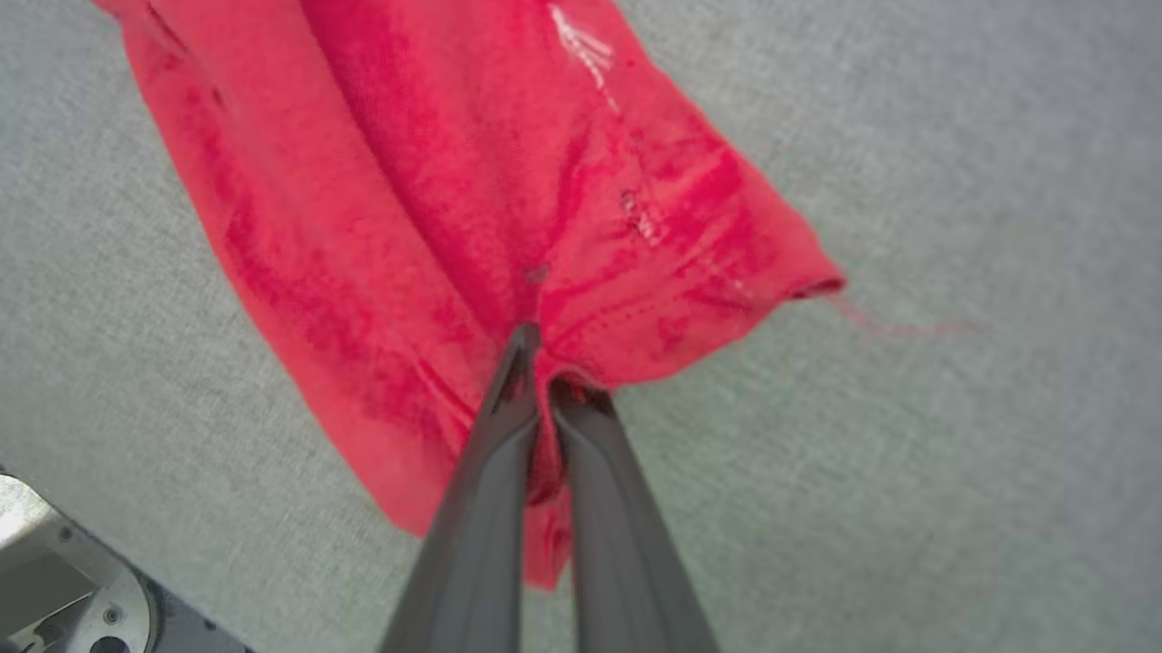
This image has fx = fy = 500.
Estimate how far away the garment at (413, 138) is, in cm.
12.7
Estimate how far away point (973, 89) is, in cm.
12.8
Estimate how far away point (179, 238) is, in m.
0.128
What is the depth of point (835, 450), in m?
0.125
